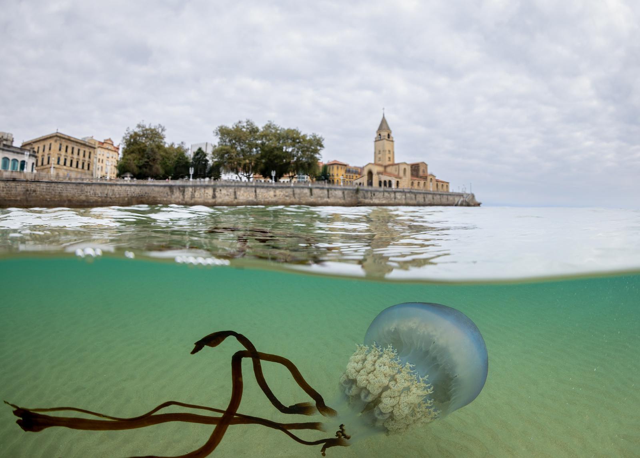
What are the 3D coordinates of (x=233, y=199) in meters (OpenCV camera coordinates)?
(-10.87, -3.69, 39.53)

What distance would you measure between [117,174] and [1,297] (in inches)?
1480

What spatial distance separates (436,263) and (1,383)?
8.24 meters

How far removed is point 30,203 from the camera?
28938 millimetres

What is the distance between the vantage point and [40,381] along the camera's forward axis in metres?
5.50

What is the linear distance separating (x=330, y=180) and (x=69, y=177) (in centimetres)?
4341

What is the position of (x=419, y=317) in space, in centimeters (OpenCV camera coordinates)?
(107, 96, 340)

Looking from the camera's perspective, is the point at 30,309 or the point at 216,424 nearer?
the point at 216,424

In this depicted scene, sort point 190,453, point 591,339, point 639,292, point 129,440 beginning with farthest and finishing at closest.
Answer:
point 639,292, point 591,339, point 129,440, point 190,453

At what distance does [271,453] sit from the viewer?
3.78 meters

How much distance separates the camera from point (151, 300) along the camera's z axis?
1470cm

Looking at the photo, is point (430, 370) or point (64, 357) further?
point (64, 357)

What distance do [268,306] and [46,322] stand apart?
23.5 feet

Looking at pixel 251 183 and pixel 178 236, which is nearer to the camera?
pixel 178 236

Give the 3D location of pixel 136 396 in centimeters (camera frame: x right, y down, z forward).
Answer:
(-286, 261, 491)

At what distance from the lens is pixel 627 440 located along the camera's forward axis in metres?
3.89

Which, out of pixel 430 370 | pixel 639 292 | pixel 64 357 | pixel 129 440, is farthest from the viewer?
pixel 639 292

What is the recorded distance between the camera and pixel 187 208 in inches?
1020

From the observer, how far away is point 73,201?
30594 mm

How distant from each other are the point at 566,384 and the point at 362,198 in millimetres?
45717

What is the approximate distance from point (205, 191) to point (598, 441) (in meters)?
39.2

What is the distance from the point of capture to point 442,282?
7.63 m

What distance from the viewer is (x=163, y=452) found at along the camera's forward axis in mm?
3814
